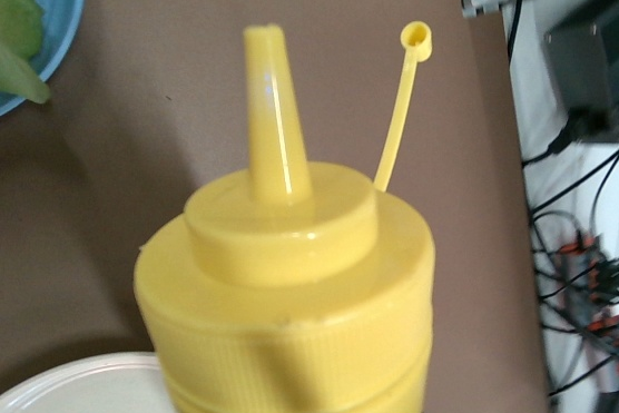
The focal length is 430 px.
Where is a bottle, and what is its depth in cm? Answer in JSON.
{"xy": [288, 316], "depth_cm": 6.3}
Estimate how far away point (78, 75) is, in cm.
25.0
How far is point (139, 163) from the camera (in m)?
0.28
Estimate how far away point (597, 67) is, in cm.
38.1
